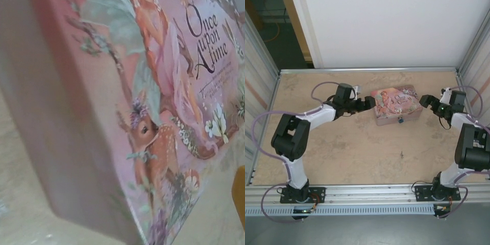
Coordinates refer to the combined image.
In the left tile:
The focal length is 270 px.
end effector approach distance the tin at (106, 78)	4.9 cm.
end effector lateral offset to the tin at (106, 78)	Right by 0.4 cm.
